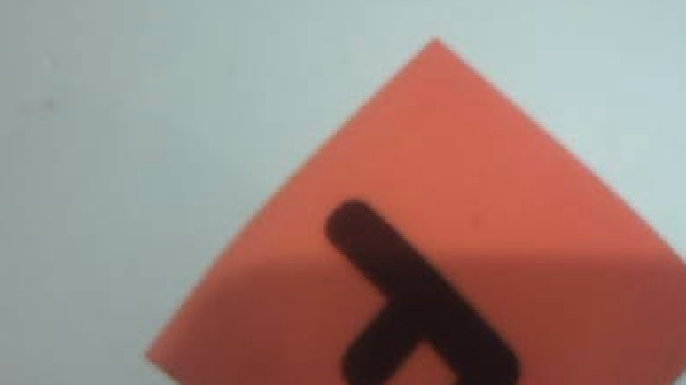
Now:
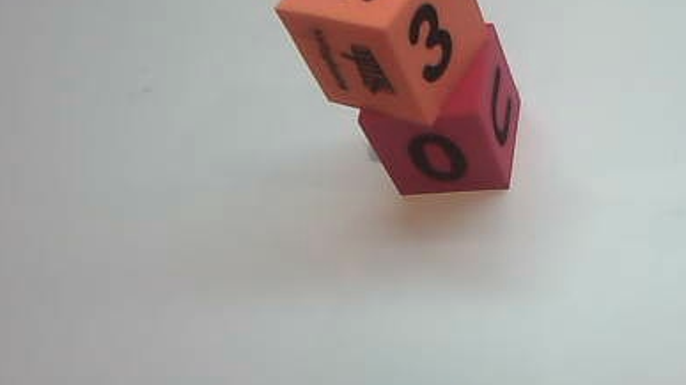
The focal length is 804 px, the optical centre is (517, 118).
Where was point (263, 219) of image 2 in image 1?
out of view
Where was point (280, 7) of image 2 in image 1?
[220, 373]
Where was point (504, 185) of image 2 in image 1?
out of view
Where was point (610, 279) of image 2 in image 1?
out of view
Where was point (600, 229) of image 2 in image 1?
out of view
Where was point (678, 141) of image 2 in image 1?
out of view
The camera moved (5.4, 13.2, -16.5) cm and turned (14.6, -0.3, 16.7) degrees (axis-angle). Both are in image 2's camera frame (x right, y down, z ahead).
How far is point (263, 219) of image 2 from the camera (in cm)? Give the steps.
Same point in image 1: out of view, so can't triangulate
Depth by eye ≈ 36.3 cm
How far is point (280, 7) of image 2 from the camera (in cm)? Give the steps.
Same point in image 1: (220, 373)
Lens distortion: small
Corrected for the turn = (220, 373) rotated by (-14.6, 0.3, -16.7) degrees = (313, 711)
Shift in y = 711 - 7 = 704 px
Pixels from centre = 711 - 118 = 593 px
Depth = (focal length × move down - pixels from centre × move ahead) / shift = (804 × 13.2 - 593 × (-16.5)) / 704 = (10612.8 - (-9784.5)) / 704 = 20397.3 / 704 = 29.0 cm
